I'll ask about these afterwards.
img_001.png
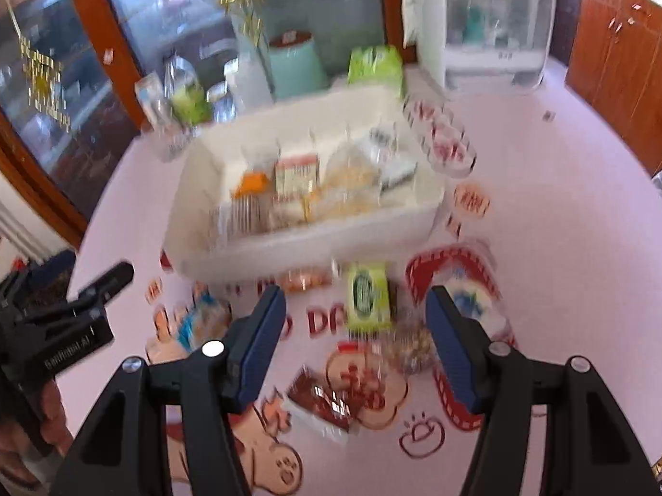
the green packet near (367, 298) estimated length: 6.8 centimetres
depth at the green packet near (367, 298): 26.9 centimetres
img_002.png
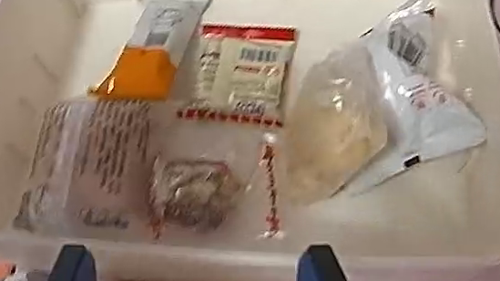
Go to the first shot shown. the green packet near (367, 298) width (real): 4.0 centimetres
